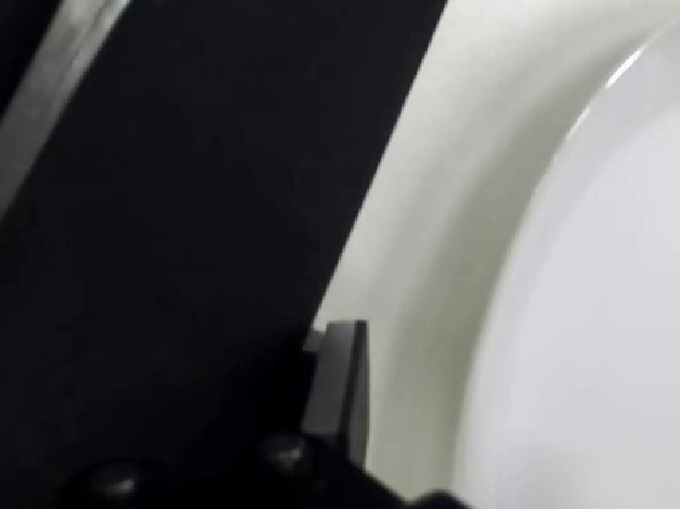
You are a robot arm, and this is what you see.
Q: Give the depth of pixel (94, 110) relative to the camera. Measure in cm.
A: I'd estimate 12.5 cm.
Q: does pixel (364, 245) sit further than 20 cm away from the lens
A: No
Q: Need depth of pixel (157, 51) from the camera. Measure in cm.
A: Estimated at 12.9 cm.
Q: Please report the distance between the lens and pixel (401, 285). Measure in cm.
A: Depth: 16.7 cm.
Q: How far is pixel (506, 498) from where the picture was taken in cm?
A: 19.5 cm from the camera.
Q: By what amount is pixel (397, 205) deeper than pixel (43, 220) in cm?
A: 3.8 cm behind.
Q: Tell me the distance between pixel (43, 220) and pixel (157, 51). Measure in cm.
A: The distance is about 2.7 cm.
